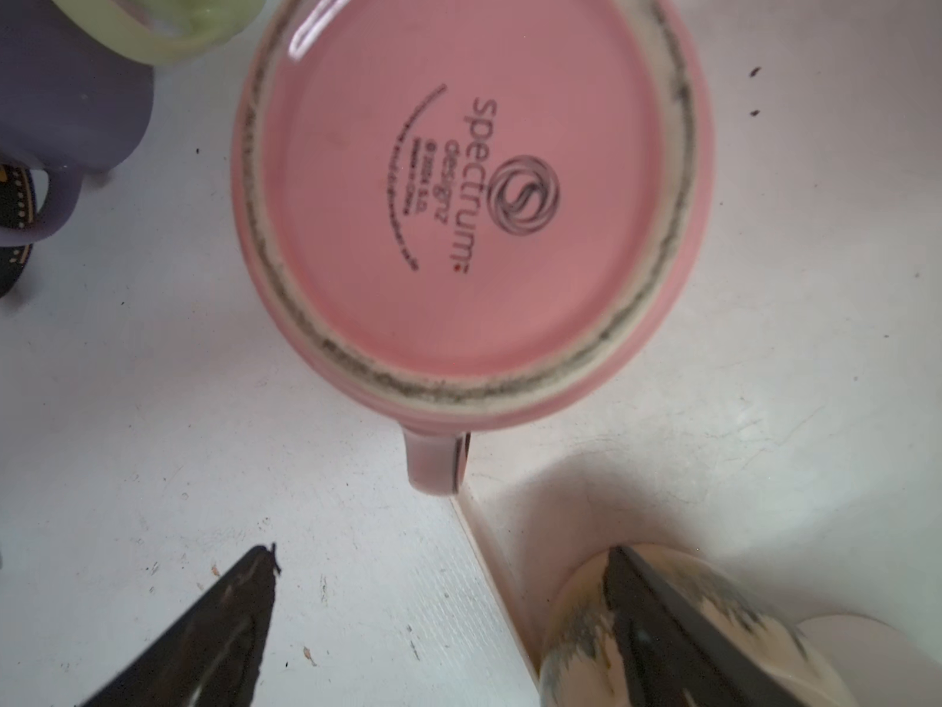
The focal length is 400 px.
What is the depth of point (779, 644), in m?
0.120
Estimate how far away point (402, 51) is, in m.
0.065
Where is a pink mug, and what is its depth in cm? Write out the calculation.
Position in the image: (473, 153)
Endpoints: (242, 247), (699, 247)
Size in the image = 699 - 242 = 457 px
True size ≈ 7.7 cm
Distance from the camera = focal length × true size / size in the image = 400 × 7.7 / 457 = 6.7 cm
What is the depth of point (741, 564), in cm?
17.9
